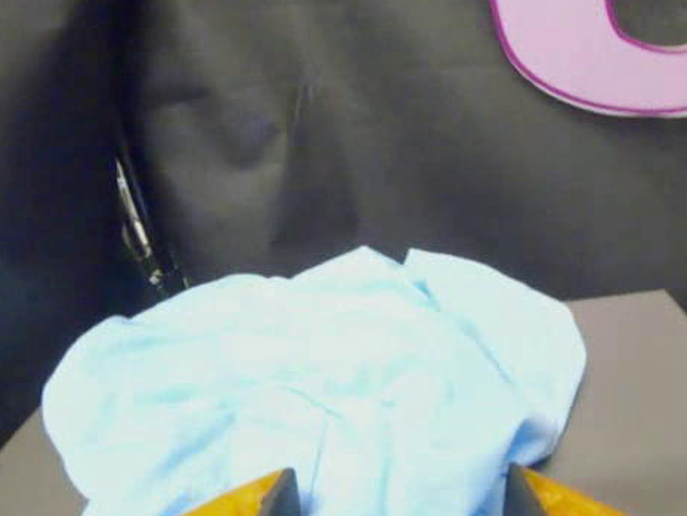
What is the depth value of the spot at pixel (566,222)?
That's 43.4 centimetres.
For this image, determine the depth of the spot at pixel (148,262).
That's 43.3 centimetres.
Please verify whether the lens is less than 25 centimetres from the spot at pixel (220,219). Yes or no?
no
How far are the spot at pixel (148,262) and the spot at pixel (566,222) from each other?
Approximately 40.2 centimetres.
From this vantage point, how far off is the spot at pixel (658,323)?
20.8 centimetres.
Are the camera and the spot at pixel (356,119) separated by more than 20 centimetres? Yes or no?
yes
